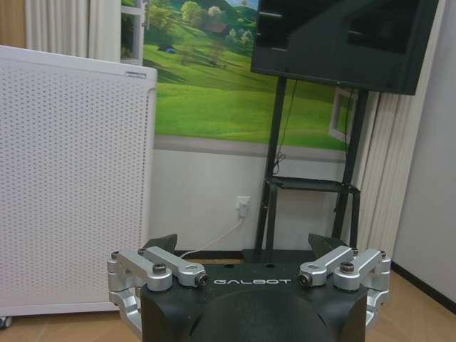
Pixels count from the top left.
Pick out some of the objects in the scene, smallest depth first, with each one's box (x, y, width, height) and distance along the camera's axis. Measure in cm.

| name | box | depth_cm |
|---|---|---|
| white perforated metal cabinet | [0, 46, 156, 270] | 100.9 |
| beige curtain | [26, 0, 94, 62] | 127.3 |
| black flat screen television | [252, 0, 186, 95] | 147.2 |
| white power plug | [236, 196, 15, 21] | 177.8 |
| white wall socket | [235, 196, 16, 13] | 178.7 |
| beige curtain | [356, 0, 90, 255] | 178.9 |
| black TV stand | [243, 76, 125, 186] | 182.7 |

